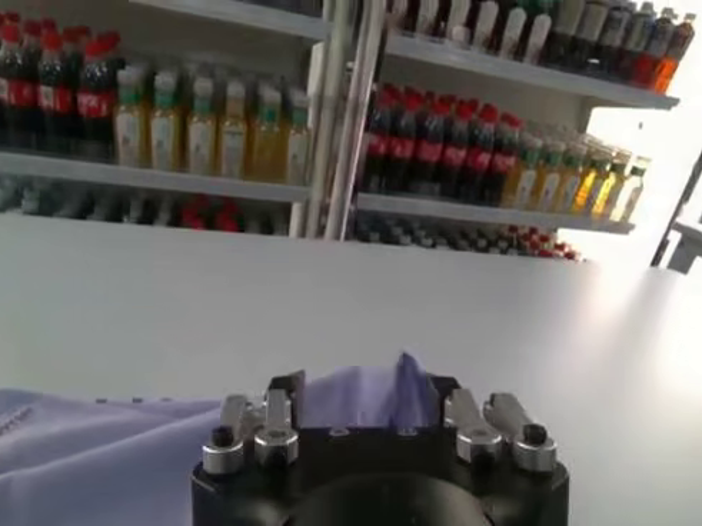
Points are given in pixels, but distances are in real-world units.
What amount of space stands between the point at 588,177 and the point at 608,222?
0.176 meters

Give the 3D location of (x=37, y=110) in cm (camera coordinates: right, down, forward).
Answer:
(-63.6, -30.9, 93.1)

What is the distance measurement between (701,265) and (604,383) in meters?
1.119

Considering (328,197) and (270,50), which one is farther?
(270,50)

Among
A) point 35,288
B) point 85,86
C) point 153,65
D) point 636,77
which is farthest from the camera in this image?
point 636,77

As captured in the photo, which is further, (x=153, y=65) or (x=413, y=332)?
(x=153, y=65)

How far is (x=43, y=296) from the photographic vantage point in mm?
380

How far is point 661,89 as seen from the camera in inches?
52.00

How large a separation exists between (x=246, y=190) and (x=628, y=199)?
109.5 cm

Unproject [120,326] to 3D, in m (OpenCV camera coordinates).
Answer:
(-0.182, 0.050, 0.363)

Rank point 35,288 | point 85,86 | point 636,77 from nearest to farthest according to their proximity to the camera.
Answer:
point 35,288
point 85,86
point 636,77

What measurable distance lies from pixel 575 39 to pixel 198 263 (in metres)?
1.173

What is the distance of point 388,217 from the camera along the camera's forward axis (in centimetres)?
144.2

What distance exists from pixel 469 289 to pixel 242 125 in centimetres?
70.1

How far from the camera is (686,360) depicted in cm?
50.7

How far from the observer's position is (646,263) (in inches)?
55.61

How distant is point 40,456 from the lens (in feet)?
0.787

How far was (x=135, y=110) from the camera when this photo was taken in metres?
0.975

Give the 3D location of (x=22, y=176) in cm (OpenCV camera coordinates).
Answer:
(-81.1, -21.3, 112.8)

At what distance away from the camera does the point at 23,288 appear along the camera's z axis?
384mm

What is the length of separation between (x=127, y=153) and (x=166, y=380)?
82.8 centimetres

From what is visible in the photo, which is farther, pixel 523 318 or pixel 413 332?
pixel 523 318

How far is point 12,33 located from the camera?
0.913 metres
